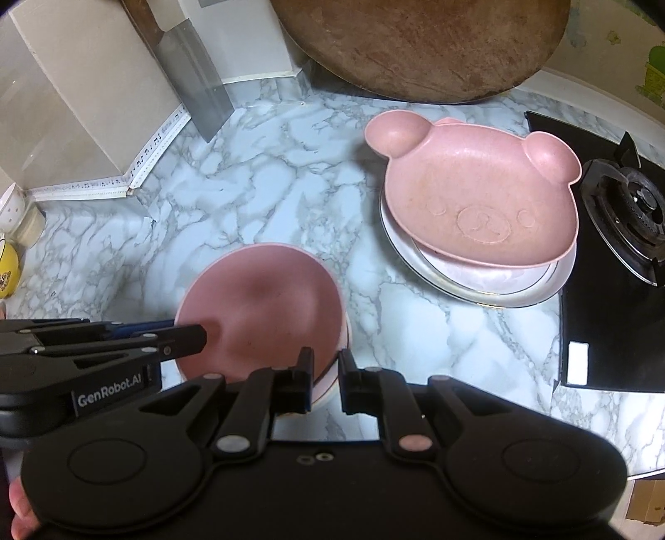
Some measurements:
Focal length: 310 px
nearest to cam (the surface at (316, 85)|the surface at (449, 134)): the surface at (449, 134)
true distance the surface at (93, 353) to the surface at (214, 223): 0.276 m
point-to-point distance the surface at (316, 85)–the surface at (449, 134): 0.295 m
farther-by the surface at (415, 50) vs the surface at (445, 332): 0.062 m
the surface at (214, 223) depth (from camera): 0.352 m
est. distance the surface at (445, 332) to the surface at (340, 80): 0.454 m
